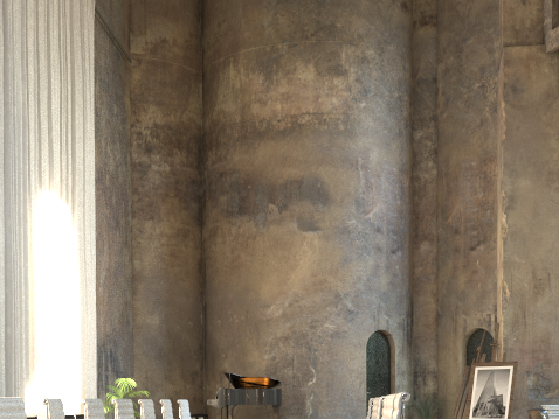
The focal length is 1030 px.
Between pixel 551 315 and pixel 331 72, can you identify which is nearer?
pixel 551 315

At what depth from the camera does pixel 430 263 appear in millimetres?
25070

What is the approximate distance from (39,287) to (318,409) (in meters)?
8.76

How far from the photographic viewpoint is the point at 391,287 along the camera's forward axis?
24.0m

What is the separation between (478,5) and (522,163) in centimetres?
875

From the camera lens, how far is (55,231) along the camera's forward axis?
17011mm

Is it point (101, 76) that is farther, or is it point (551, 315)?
point (101, 76)

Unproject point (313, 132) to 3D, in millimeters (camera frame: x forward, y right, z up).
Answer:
(23854, 745, 1649)

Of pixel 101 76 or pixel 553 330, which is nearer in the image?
pixel 553 330

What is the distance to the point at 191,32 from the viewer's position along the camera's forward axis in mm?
25976

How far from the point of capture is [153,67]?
81.9 feet

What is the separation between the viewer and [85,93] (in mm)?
19738

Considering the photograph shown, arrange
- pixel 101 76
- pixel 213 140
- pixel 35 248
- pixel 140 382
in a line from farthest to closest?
pixel 213 140 > pixel 140 382 > pixel 101 76 > pixel 35 248

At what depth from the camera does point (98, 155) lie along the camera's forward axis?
835 inches

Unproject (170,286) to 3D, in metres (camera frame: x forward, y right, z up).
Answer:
(24.27, -2.56, -1.77)

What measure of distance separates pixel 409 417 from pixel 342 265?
159 inches

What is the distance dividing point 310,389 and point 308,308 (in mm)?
1801

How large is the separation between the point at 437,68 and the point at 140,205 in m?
7.74

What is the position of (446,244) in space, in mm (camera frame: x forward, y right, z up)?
(24653, 3866, -844)

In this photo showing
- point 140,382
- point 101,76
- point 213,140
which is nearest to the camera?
point 101,76

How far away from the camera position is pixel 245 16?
24781mm

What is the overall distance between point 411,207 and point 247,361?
5.41 m

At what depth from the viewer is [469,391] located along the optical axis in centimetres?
1486
